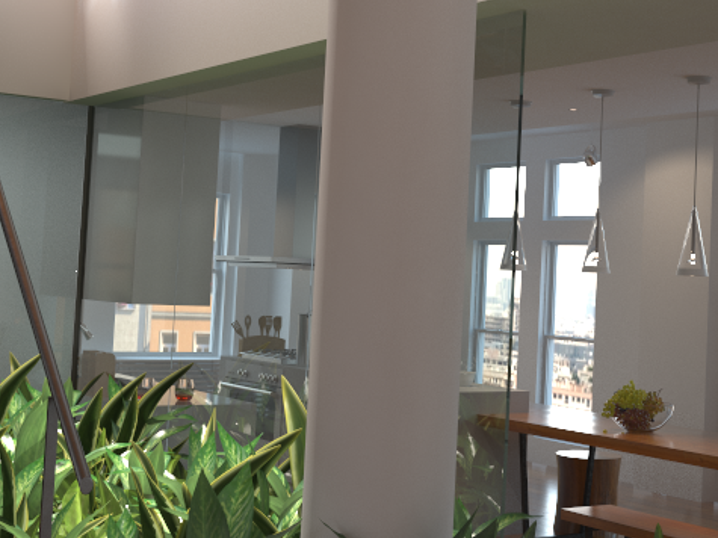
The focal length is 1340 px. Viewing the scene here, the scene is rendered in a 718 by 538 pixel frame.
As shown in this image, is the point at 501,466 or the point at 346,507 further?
the point at 501,466

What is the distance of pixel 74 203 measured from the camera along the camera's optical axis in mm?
6937

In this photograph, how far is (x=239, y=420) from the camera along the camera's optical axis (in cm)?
535

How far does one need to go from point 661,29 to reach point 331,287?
176cm

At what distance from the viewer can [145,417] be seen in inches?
211

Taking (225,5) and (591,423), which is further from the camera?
(591,423)

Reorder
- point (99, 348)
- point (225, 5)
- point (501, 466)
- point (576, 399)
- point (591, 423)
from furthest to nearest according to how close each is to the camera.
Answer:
1. point (576, 399)
2. point (591, 423)
3. point (99, 348)
4. point (225, 5)
5. point (501, 466)

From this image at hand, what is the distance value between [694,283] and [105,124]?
4.53 m

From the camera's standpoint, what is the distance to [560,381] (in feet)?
35.8

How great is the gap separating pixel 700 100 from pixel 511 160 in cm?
373

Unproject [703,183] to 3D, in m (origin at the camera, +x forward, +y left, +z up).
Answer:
(9.31, -2.44, 0.60)

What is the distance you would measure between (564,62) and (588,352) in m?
6.10

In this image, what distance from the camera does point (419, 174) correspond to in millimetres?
2789

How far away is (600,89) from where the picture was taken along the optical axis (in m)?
7.08

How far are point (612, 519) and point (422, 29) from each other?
3.96 metres

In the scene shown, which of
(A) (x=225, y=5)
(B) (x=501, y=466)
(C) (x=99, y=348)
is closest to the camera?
(B) (x=501, y=466)

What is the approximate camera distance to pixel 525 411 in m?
7.89

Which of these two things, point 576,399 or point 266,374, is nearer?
point 266,374

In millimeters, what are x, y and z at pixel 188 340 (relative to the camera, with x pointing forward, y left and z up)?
(5800, 717, -301)

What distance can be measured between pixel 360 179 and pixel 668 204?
7.18 metres

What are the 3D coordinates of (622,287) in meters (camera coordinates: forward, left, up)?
(10.20, -2.02, -0.15)

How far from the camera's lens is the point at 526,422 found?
7348mm

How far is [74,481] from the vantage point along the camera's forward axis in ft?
14.2
